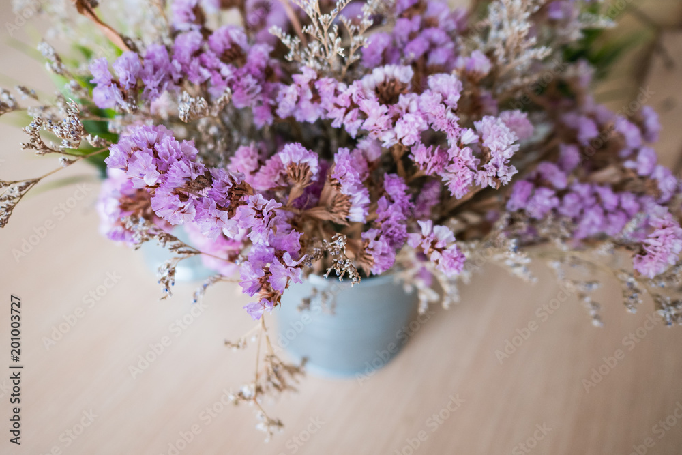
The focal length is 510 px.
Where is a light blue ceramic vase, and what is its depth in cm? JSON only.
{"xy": [347, 326], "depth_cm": 39.8}
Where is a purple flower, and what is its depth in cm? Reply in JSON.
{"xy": [497, 151], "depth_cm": 26.9}
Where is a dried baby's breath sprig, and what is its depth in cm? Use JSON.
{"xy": [266, 380], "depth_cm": 30.9}
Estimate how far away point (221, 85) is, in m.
0.301
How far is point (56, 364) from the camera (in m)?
0.431
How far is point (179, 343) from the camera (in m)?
0.463
